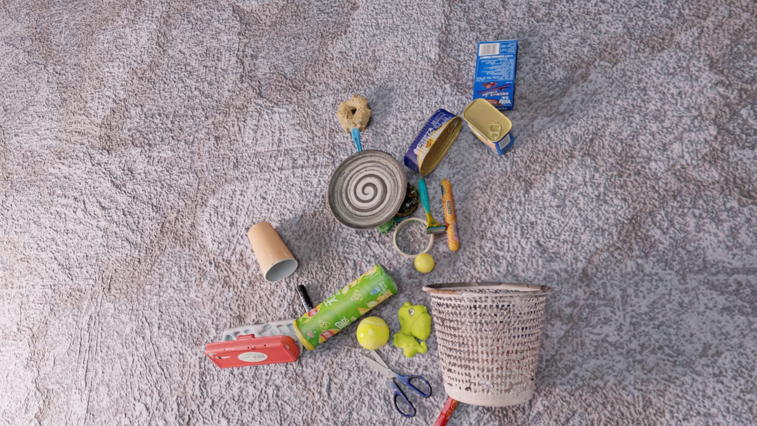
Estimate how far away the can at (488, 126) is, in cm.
110.7
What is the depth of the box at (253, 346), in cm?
116.5
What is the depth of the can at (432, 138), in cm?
114.7
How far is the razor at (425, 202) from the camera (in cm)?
113.3
